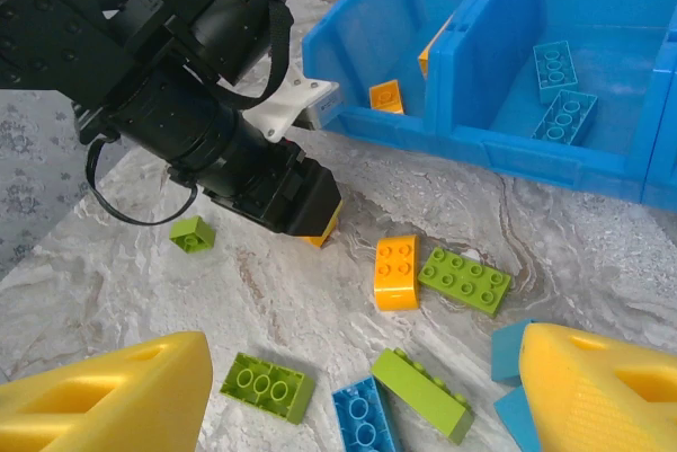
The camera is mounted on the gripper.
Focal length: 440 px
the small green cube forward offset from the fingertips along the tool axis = 0.307 metres
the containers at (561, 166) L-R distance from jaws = 0.145 metres right
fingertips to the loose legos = 0.249 metres
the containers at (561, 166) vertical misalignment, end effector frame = 0.052 metres down
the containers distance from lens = 0.315 metres
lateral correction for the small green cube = 0.169 metres left
